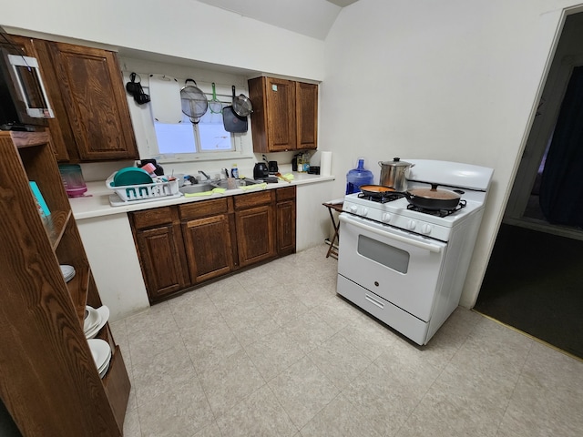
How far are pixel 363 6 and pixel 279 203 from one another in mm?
2126

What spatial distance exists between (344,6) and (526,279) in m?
3.36

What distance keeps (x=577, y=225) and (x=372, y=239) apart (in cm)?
371

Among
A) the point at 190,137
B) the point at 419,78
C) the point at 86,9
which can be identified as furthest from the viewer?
the point at 190,137

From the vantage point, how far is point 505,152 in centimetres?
173

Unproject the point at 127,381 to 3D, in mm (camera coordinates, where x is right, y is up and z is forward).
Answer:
(-966, -966, 1427)

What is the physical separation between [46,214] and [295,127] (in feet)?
8.00

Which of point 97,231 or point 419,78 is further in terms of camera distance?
point 419,78

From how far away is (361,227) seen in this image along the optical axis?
5.84 ft

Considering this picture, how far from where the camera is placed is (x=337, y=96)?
2.87m

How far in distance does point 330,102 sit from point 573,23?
3069 mm

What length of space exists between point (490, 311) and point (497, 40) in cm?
206

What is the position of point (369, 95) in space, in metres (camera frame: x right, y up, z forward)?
(0.81, 1.29, 2.52)

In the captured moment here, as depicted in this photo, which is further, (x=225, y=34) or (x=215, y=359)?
(x=225, y=34)

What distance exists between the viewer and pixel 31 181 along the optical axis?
1.16m

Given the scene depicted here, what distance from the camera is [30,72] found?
4.37 feet

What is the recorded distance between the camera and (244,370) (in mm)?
1566

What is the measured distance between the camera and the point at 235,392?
1.43m

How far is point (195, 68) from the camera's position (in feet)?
8.06

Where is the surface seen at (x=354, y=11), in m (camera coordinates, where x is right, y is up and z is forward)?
(0.65, 2.12, 2.47)

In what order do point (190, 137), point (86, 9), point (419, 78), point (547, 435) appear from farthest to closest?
point (190, 137) > point (419, 78) > point (86, 9) > point (547, 435)

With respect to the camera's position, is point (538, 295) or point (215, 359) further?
point (538, 295)

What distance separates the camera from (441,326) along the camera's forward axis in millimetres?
1893
